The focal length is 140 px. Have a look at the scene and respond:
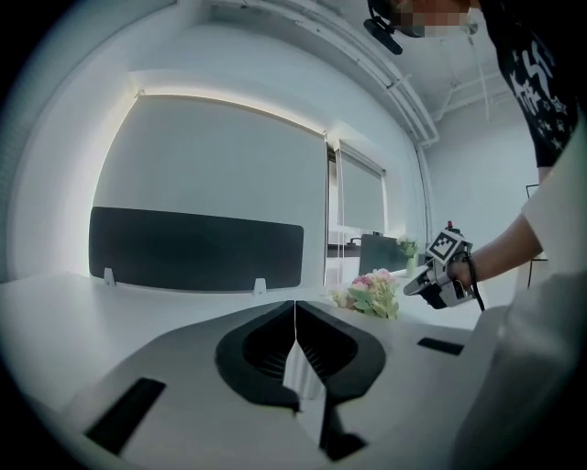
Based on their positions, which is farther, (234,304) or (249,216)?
(249,216)

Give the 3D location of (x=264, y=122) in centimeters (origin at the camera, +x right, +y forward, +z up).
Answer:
(-16.1, 65.4, 63.9)

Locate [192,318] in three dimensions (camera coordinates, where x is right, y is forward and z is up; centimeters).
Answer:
(-22.6, 24.2, -18.7)

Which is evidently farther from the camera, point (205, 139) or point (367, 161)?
point (367, 161)

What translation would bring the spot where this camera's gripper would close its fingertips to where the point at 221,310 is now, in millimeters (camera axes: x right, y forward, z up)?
(-190, 194, -141)

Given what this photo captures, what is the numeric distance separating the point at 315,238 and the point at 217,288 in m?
0.55

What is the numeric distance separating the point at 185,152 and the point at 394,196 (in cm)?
163.2

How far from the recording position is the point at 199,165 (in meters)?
0.51

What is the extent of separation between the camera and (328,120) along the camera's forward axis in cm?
74.8

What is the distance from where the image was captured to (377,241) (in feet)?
2.33

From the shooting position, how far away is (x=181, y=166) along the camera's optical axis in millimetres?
472

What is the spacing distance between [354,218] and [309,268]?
0.55 meters

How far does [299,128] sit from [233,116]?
407 millimetres

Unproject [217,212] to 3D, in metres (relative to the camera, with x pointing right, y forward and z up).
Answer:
(-0.323, 0.549, 0.095)

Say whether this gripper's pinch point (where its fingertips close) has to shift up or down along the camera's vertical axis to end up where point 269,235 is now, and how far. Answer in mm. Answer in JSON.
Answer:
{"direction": "up", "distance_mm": 51}

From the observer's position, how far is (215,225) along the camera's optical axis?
391 mm

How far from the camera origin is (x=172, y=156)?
1.482 ft

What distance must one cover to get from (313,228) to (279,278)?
385 millimetres

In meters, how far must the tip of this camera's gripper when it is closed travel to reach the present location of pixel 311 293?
0.42

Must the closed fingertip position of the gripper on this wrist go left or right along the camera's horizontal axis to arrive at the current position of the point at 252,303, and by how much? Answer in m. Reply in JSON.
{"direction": "left", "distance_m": 0.126}

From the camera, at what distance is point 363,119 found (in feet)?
2.90

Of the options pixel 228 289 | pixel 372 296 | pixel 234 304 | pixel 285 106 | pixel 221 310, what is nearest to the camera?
pixel 372 296

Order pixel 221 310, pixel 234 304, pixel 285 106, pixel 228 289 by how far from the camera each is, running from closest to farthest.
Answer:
pixel 221 310 → pixel 234 304 → pixel 228 289 → pixel 285 106

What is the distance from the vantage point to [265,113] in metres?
0.66

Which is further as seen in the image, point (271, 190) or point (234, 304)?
point (271, 190)

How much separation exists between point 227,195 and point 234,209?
74 millimetres

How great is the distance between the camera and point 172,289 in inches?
13.16
